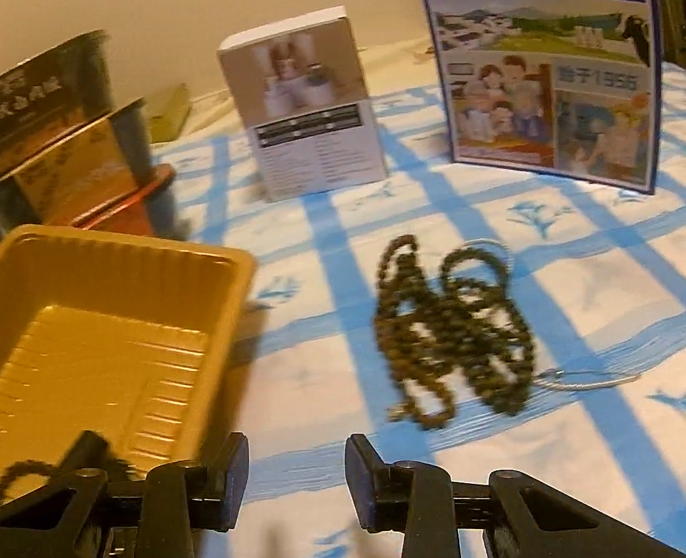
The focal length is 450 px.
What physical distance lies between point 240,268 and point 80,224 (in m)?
0.21

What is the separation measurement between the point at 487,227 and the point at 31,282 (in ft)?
1.24

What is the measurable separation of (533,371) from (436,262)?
5.09 inches

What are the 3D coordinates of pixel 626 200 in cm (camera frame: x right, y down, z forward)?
(26.5, -8.0, 36.6)

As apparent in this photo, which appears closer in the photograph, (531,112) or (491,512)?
(491,512)

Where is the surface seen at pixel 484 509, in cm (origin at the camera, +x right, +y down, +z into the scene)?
(3.0, 4.5, 8.0)

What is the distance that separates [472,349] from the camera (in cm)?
25.8

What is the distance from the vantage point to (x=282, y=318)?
1.108 feet

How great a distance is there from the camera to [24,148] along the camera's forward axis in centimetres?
33.1

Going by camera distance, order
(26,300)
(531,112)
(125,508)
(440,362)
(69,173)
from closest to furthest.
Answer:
(125,508) < (440,362) < (26,300) < (69,173) < (531,112)

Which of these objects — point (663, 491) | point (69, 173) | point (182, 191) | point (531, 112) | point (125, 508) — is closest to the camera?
point (125, 508)

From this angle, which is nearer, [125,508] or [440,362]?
[125,508]

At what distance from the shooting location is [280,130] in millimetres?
453

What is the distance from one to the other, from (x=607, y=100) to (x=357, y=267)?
11.14 inches

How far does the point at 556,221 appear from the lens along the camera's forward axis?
14.23 inches

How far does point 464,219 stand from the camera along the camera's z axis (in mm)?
388

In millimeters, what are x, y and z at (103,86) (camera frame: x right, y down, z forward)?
(-224, -194, 374)

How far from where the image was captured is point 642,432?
0.638 feet

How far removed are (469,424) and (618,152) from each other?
314mm

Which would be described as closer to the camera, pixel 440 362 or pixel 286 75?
pixel 440 362

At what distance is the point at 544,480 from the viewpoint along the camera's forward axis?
0.630ft

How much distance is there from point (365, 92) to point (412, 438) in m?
0.34

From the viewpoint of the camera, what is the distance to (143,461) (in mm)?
247
